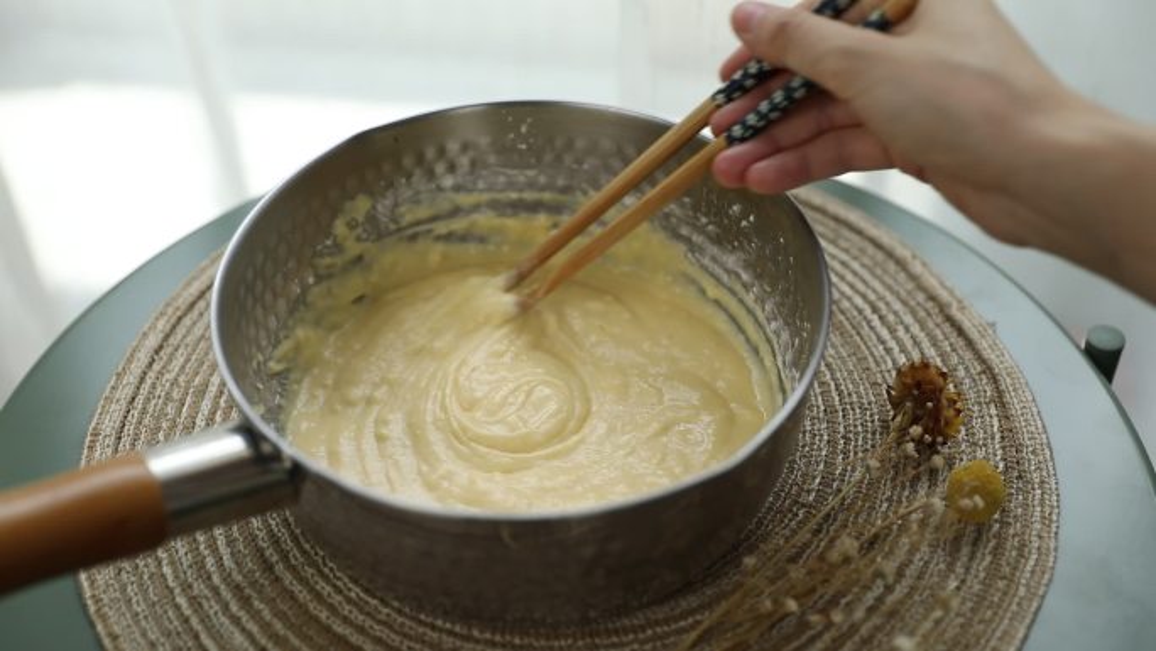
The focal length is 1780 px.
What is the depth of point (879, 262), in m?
0.670
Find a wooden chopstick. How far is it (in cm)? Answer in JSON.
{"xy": [614, 191], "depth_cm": 62.0}
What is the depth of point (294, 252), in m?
0.635
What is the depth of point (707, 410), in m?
0.633
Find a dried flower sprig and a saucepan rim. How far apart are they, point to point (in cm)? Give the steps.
Dried flower sprig: at (925, 406), depth ≈ 58.0 cm
Saucepan rim: at (458, 511), depth ≈ 48.8 cm
Difference across the image ≈ 14.8 cm
Depth difference = 58.0 - 48.8 = 9.2 cm
Total distance = √(difference across the image² + depth difference²) = √(14.8² + 9.2²) = 17.4 cm
